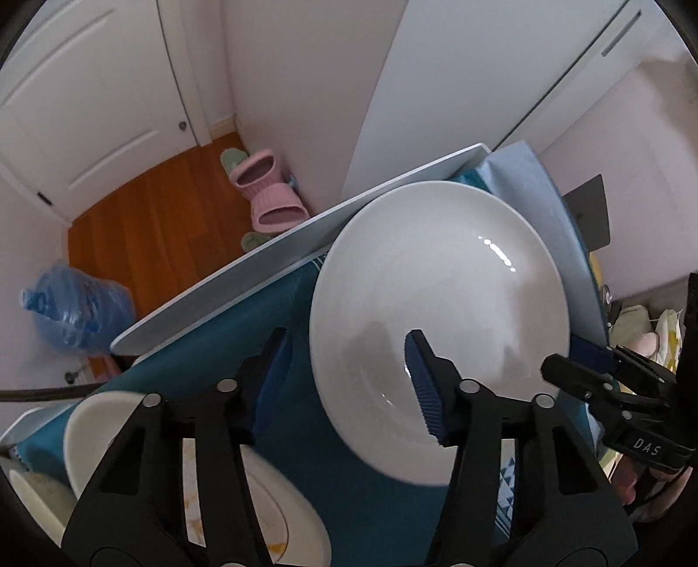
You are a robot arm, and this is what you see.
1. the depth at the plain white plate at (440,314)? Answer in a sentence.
Looking through the camera, the plain white plate at (440,314) is about 17.0 cm away.
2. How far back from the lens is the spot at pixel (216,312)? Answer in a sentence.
The camera's distance to the spot at pixel (216,312) comes out to 14.9 cm.
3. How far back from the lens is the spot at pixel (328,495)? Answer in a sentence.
The depth at the spot at pixel (328,495) is 13.5 cm.
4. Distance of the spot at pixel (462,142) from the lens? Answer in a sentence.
The picture puts the spot at pixel (462,142) at a depth of 38.2 cm.
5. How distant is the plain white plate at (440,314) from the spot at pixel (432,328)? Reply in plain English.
Straight-line distance, the spot at pixel (432,328) to the plain white plate at (440,314): 1.1 cm.
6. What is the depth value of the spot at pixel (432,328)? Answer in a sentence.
The spot at pixel (432,328) is at a depth of 16.8 cm.
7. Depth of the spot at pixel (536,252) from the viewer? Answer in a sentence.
The spot at pixel (536,252) sits 16.5 cm from the camera.
